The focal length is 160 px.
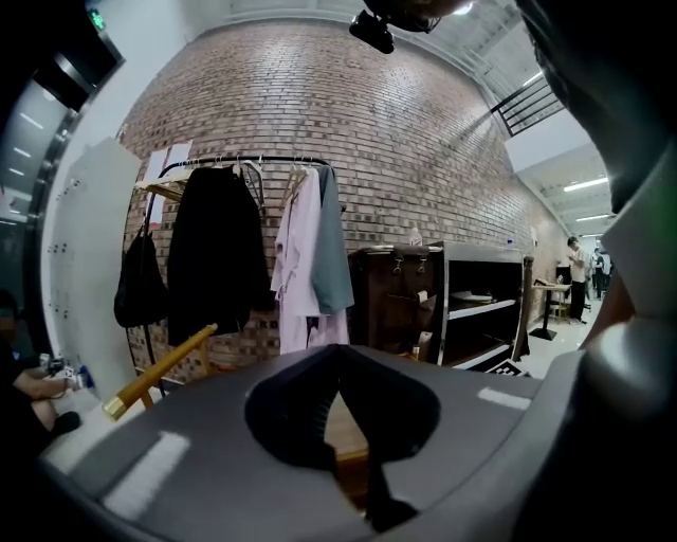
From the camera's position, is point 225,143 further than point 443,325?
Yes

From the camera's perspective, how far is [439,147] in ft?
3.761

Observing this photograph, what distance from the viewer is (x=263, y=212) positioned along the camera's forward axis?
859 millimetres

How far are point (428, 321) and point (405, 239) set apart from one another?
640 mm

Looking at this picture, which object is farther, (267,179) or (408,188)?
(408,188)

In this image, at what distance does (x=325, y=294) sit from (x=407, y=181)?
109.5 centimetres

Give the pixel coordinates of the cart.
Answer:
[342, 420]

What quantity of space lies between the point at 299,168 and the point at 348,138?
70.1cm

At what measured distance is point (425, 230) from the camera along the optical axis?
108.0 cm

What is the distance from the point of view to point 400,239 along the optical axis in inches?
40.75

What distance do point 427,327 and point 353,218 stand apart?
730 mm

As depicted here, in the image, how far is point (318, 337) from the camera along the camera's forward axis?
57.8 cm

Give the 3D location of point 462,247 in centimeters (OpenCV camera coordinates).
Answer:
(52.4, -9.1, 57.3)

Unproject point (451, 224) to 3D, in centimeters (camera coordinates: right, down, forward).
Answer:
(92.9, -36.2, 113.8)

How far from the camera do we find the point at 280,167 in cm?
87.7

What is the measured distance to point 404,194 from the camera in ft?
3.437

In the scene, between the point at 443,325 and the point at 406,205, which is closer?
the point at 443,325

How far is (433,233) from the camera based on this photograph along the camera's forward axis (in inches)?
43.07
